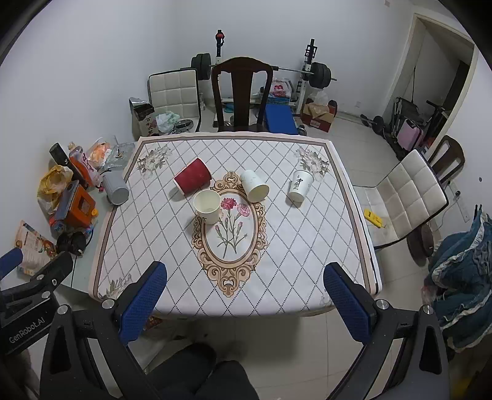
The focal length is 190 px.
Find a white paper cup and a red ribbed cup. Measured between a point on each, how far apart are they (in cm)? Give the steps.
White paper cup: pixel (254, 186), depth ≈ 55.0 cm
Red ribbed cup: pixel (192, 180), depth ≈ 56.9 cm
Offset in the image plane ≈ 19.1 cm
Depth offset = 56.9 - 55.0 = 1.9 cm
Distance = sqrt(offset in the image plane^2 + depth offset^2) = sqrt(19.1^2 + 1.9^2) = 19.2 cm
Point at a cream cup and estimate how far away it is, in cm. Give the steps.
Location: (207, 206)
Edge pixels: (204, 222), (207, 189)
Span in pixels = sqrt((207 - 204)^2 + (222 - 189)^2) = 33 px
Real span ≈ 9.1 cm
Depth = focal length * real span / span in pixels = 190 * 9.1 / 33 = 52.4 cm
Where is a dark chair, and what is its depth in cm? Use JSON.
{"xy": [241, 91], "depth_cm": 115.6}
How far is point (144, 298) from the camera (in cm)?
8.5
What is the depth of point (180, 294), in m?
0.438
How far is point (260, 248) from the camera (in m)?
0.521
